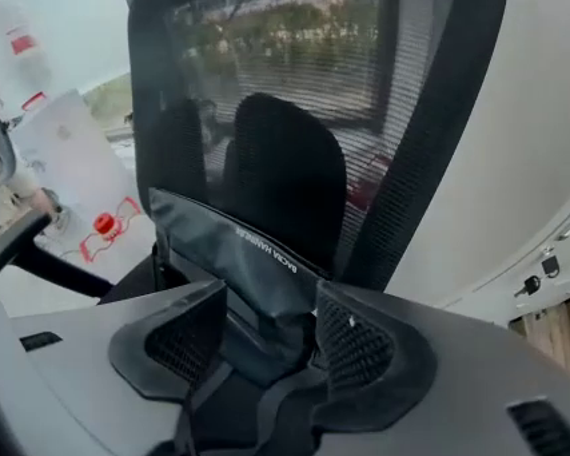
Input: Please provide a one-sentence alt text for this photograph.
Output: A gripper's two dark textured fingers hold a black bag in front of a mesh-backed office chair.
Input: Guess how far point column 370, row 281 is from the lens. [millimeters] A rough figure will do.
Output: 192 mm
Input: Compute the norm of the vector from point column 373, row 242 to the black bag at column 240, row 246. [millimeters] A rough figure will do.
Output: 143 mm
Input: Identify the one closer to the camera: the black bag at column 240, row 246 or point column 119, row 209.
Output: the black bag at column 240, row 246
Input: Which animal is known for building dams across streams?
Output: The beaver is known for building dams across streams.
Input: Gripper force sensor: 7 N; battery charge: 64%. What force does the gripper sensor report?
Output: The gripper force sensor reports 7 N.
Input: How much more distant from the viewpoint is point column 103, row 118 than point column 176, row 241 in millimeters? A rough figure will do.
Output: 607 mm
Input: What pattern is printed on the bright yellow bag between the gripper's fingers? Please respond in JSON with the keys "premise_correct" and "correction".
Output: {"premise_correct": false, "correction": "The bag between the fingers is black rather than bright yellow, and it bears pale lettering."}
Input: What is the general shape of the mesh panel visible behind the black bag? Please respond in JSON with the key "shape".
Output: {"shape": "roughly rectangular"}
